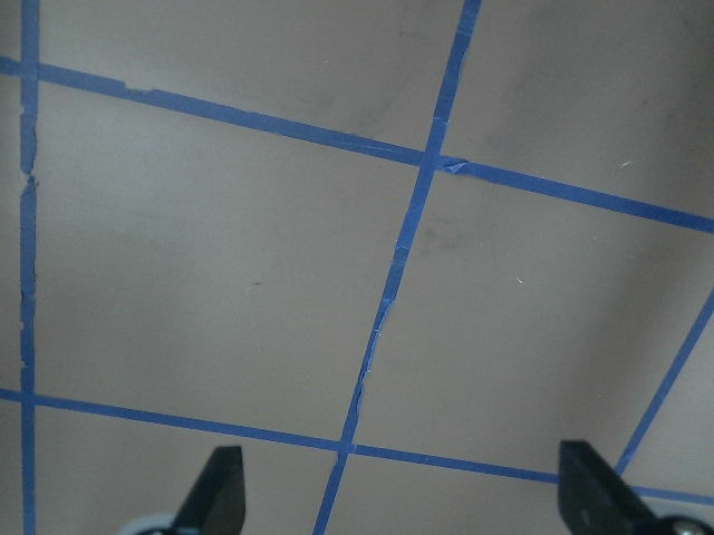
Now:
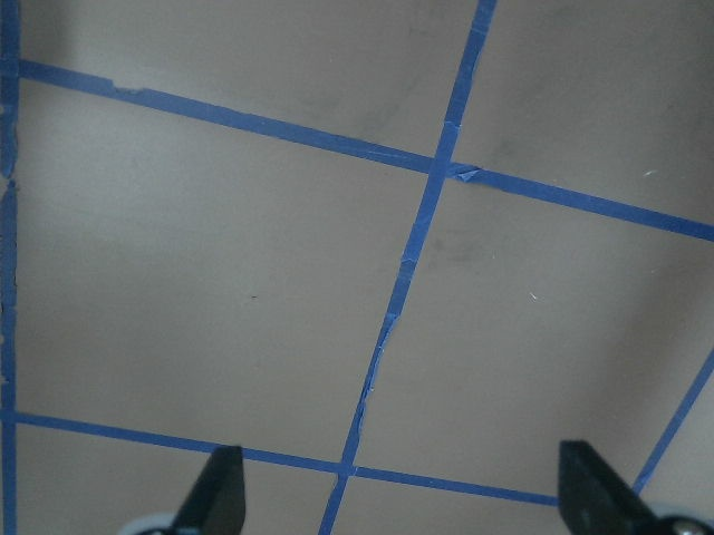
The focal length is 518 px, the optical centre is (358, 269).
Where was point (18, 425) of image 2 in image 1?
[36, 407]
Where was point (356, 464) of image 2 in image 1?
[355, 442]
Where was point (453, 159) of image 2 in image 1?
[442, 153]
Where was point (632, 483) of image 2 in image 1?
[618, 460]
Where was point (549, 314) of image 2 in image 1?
[535, 298]
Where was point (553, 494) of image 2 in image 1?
[543, 470]
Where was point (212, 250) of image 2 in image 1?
[218, 240]
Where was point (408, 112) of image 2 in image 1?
[400, 108]
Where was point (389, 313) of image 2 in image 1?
[385, 298]
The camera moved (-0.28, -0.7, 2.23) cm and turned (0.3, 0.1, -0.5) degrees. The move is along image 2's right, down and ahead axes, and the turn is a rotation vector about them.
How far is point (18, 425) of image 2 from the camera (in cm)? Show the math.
In image 1: (36, 407)
Lens distortion: small
Without the rotation = (36, 407) rotated by (-0.3, -0.1, 0.5) degrees = (33, 407)
Parallax in y = 407 - 425 = -18 px
Pixels from centre = 407 - 269 = 138 px
Depth = (focal length * move down - pixels from centre * move ahead) / parallax = (518 * (-0.7) - 138 * 2.23) / (-18) = (-362.6 - 307.74) / (-18) = -670.34 / (-18) = 37.2 cm
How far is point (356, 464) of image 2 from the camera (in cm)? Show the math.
In image 1: (355, 442)
Lens distortion: small
Without the rotation = (355, 442) rotated by (-0.3, -0.1, 0.5) degrees = (353, 445)
Parallax in y = 445 - 464 = -19 px
Pixels from centre = 445 - 269 = 176 px
Depth = (focal length * move down - pixels from centre * move ahead) / parallax = (518 * (-0.7) - 176 * 2.23) / (-19) = (-362.6 - 392.48) / (-19) = -755.08 / (-19) = 39.7 cm
